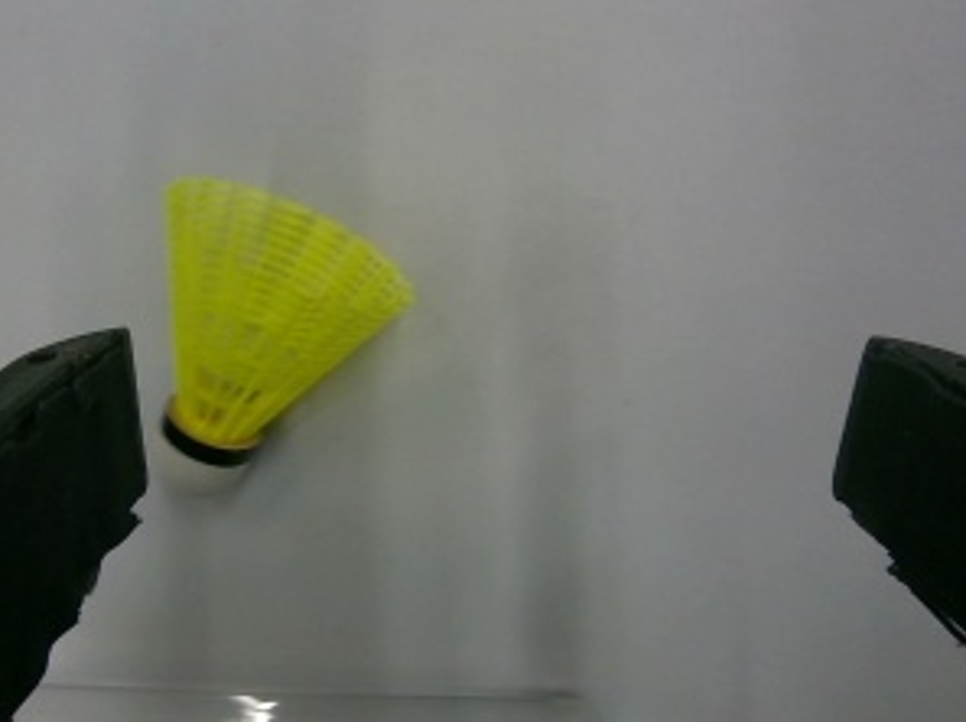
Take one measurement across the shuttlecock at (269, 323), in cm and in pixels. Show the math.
True size ~ 5.9 cm
Endpoints: (170, 323), (388, 323)
Apparent size = 388 - 170 = 218 px
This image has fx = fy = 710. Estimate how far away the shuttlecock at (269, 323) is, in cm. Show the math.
Depth = focal length * true size / apparent size = 710 * 5.9 / 218 = 19.2 cm
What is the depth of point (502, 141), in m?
0.198
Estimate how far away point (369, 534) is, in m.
0.201
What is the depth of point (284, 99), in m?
0.207
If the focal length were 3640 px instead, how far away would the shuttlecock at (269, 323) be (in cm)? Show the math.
Depth = focal length * true size / apparent size = 3640 * 5.9 / 218 = 98.5 cm
